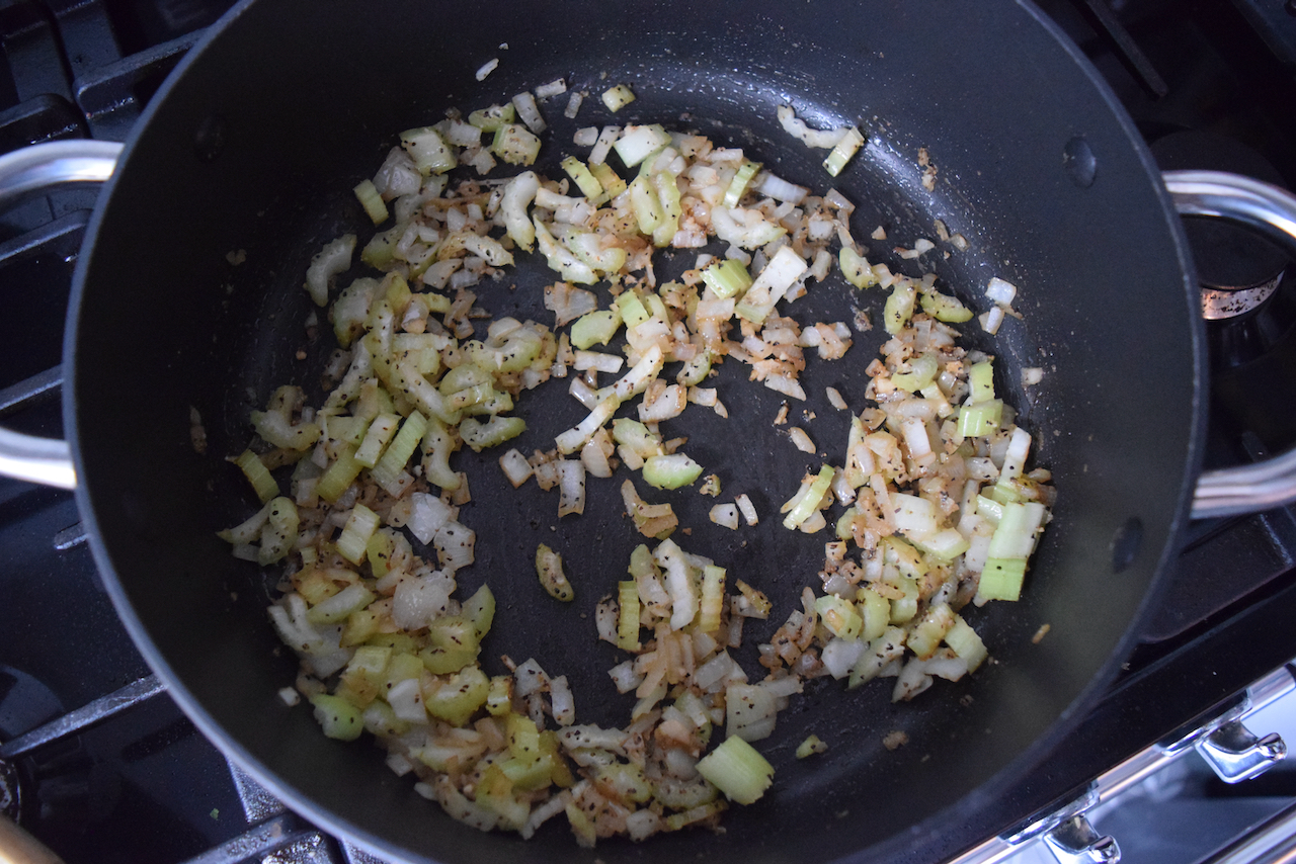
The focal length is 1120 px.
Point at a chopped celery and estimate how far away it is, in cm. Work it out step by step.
Pixel: (772, 285)
Edges: (744, 318), (797, 254)
Span in the image = sqrt((797 - 744)^2 + (318 - 254)^2) = 83 px
Actual span ≈ 1.9 cm
Depth = focal length * actual span / span in the image = 1120 * 1.9 / 83 = 25.6 cm
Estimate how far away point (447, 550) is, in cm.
24.1
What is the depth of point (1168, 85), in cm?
25.3
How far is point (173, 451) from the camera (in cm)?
23.2
